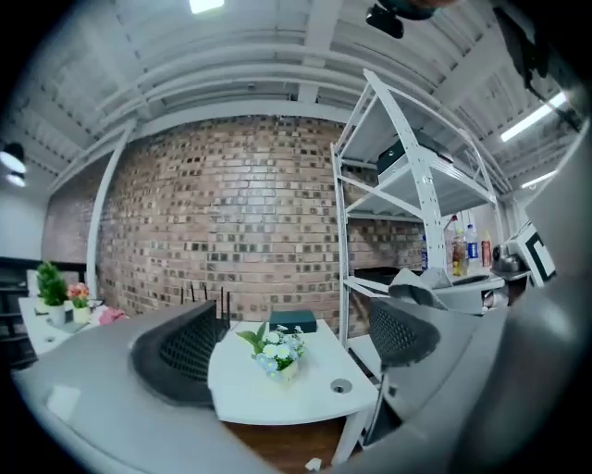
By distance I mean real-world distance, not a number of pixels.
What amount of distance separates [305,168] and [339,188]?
0.281 m

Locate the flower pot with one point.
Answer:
(277, 354)

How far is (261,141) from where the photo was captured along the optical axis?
96.2 centimetres

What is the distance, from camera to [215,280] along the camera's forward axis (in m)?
0.763

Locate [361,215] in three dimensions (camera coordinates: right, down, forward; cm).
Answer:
(43.1, -12.7, 86.8)

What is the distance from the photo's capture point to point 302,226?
2.881ft

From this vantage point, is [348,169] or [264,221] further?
[348,169]

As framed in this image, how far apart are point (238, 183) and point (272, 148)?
1.257 feet

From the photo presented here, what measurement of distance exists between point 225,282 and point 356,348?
0.867 metres

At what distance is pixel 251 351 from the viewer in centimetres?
46.2

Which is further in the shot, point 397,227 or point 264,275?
point 397,227

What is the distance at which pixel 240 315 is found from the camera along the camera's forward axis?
745 millimetres

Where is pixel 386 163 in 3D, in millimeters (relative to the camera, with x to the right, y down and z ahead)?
(400, -316, 517)

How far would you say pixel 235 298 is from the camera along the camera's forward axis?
0.759 m

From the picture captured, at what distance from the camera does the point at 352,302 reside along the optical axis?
82.5 cm

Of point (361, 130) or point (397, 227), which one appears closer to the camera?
point (361, 130)

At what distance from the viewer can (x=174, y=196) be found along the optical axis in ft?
2.681

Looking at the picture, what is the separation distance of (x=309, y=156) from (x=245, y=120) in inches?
26.83
